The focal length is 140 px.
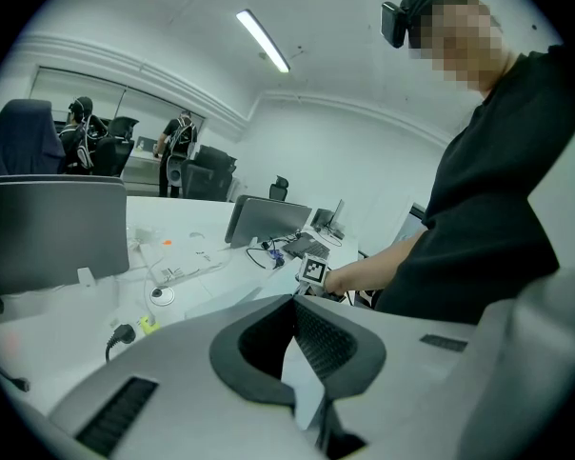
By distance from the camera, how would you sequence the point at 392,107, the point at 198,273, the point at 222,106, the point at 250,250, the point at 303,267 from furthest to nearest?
the point at 222,106 → the point at 392,107 → the point at 250,250 → the point at 198,273 → the point at 303,267

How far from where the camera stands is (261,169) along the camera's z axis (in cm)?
313.8

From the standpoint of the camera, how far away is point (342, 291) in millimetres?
368

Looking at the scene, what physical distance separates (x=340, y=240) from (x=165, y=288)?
171.6 centimetres

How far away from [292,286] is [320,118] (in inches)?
123.30

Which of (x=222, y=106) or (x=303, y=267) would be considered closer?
(x=303, y=267)

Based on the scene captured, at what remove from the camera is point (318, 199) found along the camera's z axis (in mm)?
2631

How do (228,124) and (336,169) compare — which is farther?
(228,124)

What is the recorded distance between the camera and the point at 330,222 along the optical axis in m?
1.86

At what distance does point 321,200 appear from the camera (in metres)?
2.61

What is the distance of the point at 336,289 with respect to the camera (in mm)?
363

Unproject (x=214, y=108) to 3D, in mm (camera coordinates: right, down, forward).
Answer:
(-1522, -2487, 2233)

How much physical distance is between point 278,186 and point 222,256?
75.69 inches

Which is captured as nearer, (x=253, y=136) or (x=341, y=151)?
(x=341, y=151)

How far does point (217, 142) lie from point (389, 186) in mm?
3886

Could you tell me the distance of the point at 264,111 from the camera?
9.605 ft

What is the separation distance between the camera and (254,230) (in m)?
0.70

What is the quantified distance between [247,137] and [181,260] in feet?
12.39

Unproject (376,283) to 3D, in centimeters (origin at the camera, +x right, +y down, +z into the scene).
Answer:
(23.2, 14.2, 32.9)

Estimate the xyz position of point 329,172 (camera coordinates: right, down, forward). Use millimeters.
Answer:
(776, -1054, 2467)

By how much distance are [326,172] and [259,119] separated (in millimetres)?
2264

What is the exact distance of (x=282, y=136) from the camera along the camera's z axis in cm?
280.2

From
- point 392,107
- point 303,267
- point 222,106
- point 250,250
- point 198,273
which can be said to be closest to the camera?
point 303,267
